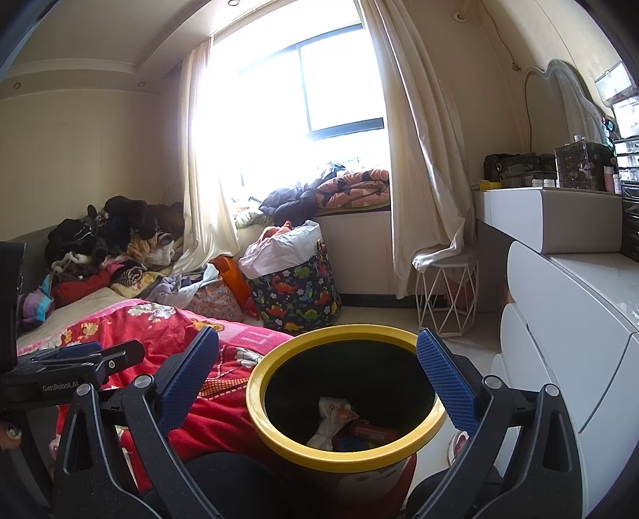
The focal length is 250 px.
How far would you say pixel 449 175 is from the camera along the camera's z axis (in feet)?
3.323

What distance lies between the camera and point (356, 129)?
1.993 metres

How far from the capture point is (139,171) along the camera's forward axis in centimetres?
206.2

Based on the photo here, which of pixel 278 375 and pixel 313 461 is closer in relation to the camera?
pixel 313 461

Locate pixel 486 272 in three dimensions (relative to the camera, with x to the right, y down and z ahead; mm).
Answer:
(943, 60, 1138)

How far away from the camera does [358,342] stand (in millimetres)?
401

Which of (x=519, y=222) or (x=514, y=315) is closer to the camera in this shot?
(x=519, y=222)

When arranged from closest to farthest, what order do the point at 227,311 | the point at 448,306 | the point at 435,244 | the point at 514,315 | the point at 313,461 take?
the point at 313,461, the point at 514,315, the point at 435,244, the point at 448,306, the point at 227,311

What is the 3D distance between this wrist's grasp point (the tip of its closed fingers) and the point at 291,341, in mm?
282

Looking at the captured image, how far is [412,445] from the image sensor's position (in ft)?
0.556

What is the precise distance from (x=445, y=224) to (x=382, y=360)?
938mm

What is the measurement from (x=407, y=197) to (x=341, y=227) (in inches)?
19.73

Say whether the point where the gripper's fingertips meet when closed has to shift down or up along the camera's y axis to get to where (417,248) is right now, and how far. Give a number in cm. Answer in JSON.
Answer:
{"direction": "up", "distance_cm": 10.8}

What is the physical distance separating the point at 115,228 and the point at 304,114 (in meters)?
2.034

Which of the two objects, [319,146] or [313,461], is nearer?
[313,461]

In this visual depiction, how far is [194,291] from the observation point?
4.592 ft

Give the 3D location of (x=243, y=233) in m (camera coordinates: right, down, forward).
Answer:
(-0.606, -0.234, 1.917)

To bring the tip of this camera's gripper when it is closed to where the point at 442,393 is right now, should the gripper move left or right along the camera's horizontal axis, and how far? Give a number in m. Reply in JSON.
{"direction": "right", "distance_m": 0.053}

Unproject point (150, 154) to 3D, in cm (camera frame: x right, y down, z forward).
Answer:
(-195.8, -125.4, 216.0)

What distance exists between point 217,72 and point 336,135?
1.415 m

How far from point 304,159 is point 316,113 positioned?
0.493m

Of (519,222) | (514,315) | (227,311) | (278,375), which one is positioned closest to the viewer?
(278,375)

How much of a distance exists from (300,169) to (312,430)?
7.655ft

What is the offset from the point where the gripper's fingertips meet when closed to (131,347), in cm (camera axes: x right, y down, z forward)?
(-13.7, 2.6, 0.3)

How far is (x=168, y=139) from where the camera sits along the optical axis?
2.128m

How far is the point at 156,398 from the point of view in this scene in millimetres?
64

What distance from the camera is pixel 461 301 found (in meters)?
1.164
